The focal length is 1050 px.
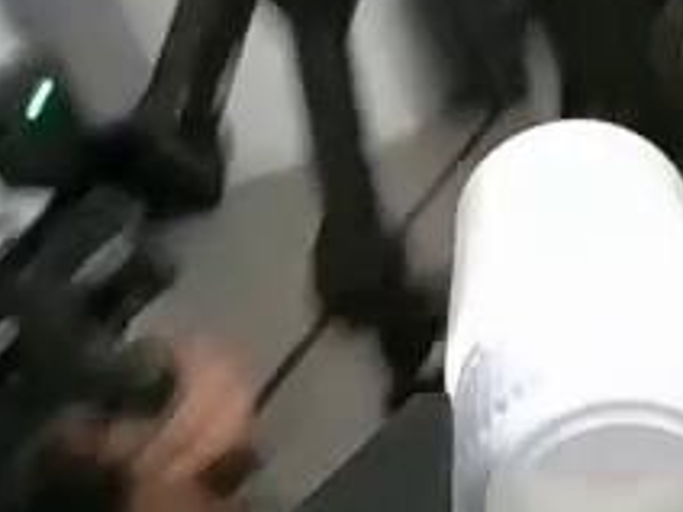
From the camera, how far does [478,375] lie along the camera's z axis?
100 mm

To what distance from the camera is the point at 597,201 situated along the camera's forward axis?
11.5 centimetres

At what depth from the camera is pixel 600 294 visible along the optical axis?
3.86 inches

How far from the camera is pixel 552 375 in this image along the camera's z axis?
0.300 feet

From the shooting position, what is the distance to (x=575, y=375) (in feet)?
0.295

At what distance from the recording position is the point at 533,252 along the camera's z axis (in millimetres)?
109

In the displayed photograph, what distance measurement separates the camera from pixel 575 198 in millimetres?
117
